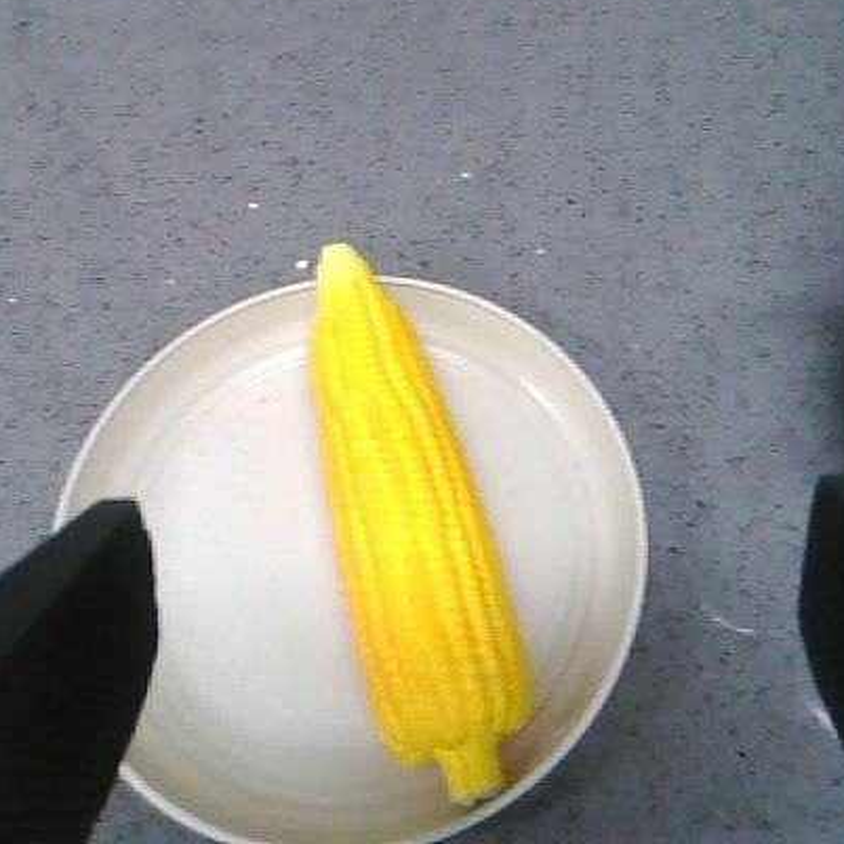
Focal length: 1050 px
1. Move the end effector until it points at the white plate — how far in each direction, sideways and vertical? Use a full sentence.
Centering the claw on the white plate means moving it 6.6 cm left and 17.7 cm down.
